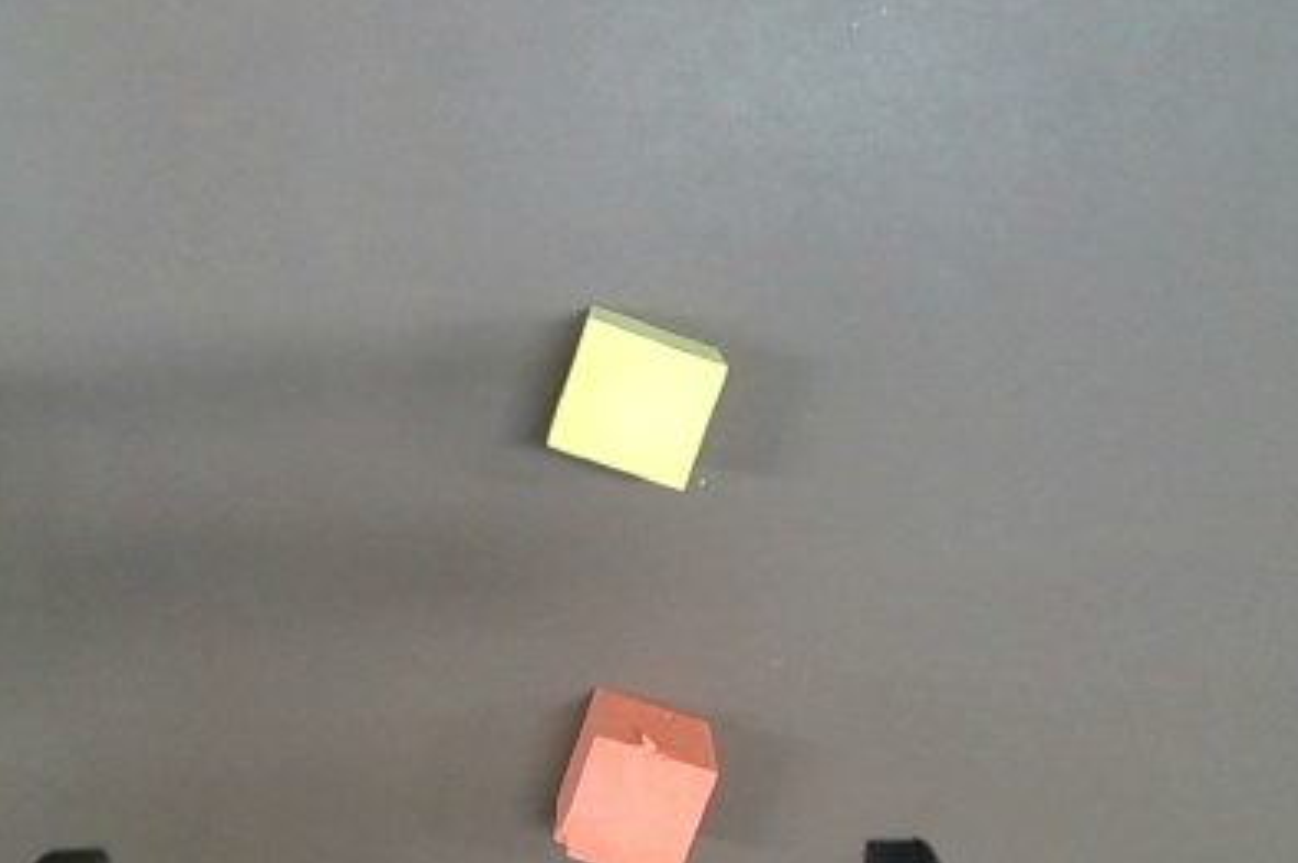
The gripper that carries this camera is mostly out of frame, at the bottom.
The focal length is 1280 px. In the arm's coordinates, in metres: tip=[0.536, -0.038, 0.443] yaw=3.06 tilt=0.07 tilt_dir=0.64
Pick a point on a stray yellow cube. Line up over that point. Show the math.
Stray yellow cube: at (640, 393)
Where the gripper would land: (589, 391)
Error right in the picture: about 0.022 m
Error up in the picture: about 0.000 m
Picture right, in the arm's axes = (cos(yaw), sin(yaw)) = (cos(3.06), sin(3.06)) = (-0.997, 0.082)
Picture up, in the arm's axes = (-sin(yaw), cos(yaw)) = (-0.082, -0.997)
Move = error right * picture right + error up * picture up = 0.022 * (-0.997, 0.082) + 0.000 * (-0.082, -0.997) = (-0.022, 0.002) m
Target = tip + move = (0.536, -0.038) + (-0.022, 0.002) = (0.514, -0.036) m
Distance to move = sqrt((-0.022)^2 + 0.002^2) = 0.022 m
Lined up before moving (within 0.02 m)? 0.022 >= 0.02, so no
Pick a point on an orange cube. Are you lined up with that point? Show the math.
Orange cube: at (640, 779)
Where the gripper would land: (589, 391)
Error right in the picture: about 0.021 m
Error up in the picture: about -0.177 m
Picture right, in the arm's axes = (cos(yaw), sin(yaw)) = (cos(3.06), sin(3.06)) = (-0.997, 0.082)
Picture up, in the arm's axes = (-sin(yaw), cos(yaw)) = (-0.082, -0.997)
Move = error right * picture right + error up * picture up = 0.021 * (-0.997, 0.082) + (-0.177) * (-0.082, -0.997) = (-0.006, 0.178) m
Target = tip + move = (0.536, -0.038) + (-0.006, 0.178) = (0.530, 0.140) m
Distance to move = sqrt((-0.006)^2 + 0.178^2) = 0.178 m
Lined up (within 0.02 m)? 0.178 >= 0.02, so no
